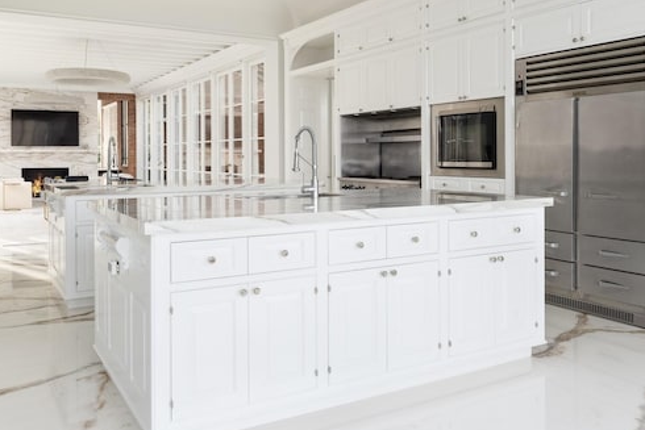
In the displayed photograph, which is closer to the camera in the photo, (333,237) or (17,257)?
(333,237)

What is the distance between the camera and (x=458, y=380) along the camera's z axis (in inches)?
117

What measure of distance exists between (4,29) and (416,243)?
7.94 m

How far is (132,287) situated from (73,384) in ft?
2.61

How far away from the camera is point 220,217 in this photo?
7.52 feet

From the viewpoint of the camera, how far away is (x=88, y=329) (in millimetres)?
3826

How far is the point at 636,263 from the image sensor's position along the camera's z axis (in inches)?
159

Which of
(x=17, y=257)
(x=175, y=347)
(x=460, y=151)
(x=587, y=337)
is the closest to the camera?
(x=175, y=347)

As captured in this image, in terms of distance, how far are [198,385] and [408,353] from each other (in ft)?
3.24

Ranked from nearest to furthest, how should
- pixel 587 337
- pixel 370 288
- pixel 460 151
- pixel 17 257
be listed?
1. pixel 370 288
2. pixel 587 337
3. pixel 460 151
4. pixel 17 257

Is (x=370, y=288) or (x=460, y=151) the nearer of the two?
(x=370, y=288)

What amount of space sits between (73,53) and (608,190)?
903 cm

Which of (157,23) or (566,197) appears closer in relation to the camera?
(566,197)

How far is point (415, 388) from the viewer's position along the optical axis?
2864mm

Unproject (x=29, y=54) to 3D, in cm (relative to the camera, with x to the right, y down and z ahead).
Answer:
(-504, -276, 1055)

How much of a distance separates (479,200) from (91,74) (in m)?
7.13

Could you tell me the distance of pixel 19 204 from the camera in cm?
1193

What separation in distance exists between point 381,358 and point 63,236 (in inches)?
111

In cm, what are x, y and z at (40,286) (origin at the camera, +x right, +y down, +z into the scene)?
(-231, 58, 506)

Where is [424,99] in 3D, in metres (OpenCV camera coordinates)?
(0.90, -1.03, 5.64)

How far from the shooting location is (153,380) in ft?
7.20

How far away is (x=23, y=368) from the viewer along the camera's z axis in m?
3.10

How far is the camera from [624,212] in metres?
4.09
